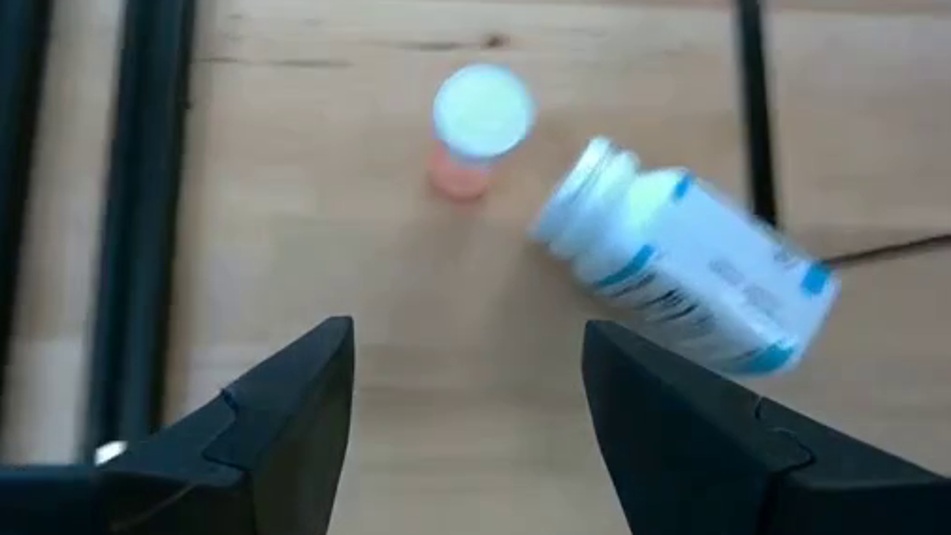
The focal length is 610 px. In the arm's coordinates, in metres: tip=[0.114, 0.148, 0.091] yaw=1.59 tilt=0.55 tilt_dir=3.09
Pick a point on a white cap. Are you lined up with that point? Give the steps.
White cap: pixel (484, 102)
Where the gripper would land: (439, 359)
Error right in the picture ≈ 0.009 m
Error up in the picture ≈ 0.068 m
Picture right, in the arm's axes = (cos(yaw), sin(yaw)) = (cos(1.59), sin(1.59)) = (-0.019, 1.000)
Picture up, in the arm's axes = (-sin(yaw), cos(yaw)) = (-1.000, -0.019)
Move = error right · picture right + error up · picture up = 0.009 · (-0.019, 1.000) + 0.068 · (-1.000, -0.019) = (-0.068, 0.008) m
Target = tip + move = (0.114, 0.148) + (-0.068, 0.008) = (0.046, 0.156) m
Length of the move = √((-0.068)² + 0.008²) = 0.068 m
Lined up (within 0.02 m)? 0.068 ≥ 0.02, so no
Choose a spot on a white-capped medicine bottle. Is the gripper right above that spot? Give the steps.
White-capped medicine bottle: pixel (714, 287)
Where the gripper would land: (439, 359)
Error right in the picture ≈ 0.075 m
Error up in the picture ≈ 0.019 m
Picture right, in the arm's axes = (cos(yaw), sin(yaw)) = (cos(1.59), sin(1.59)) = (-0.019, 1.000)
Picture up, in the arm's axes = (-sin(yaw), cos(yaw)) = (-1.000, -0.019)
Move = error right · picture right + error up · picture up = 0.075 · (-0.019, 1.000) + 0.019 · (-1.000, -0.019) = (-0.020, 0.075) m
Target = tip + move = (0.114, 0.148) + (-0.020, 0.075) = (0.094, 0.223) m
Length of the move = √((-0.020)² + 0.075²) = 0.078 m
Lined up (within 0.02 m)? 0.078 ≥ 0.02, so no
